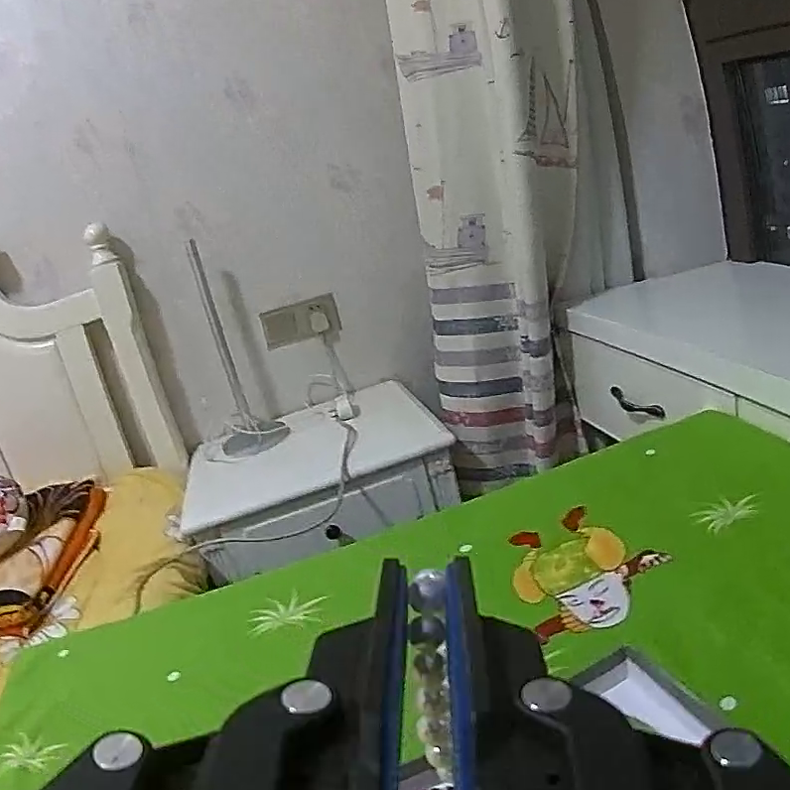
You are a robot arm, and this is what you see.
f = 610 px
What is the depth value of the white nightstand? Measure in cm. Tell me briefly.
The white nightstand sits 108cm from the camera.
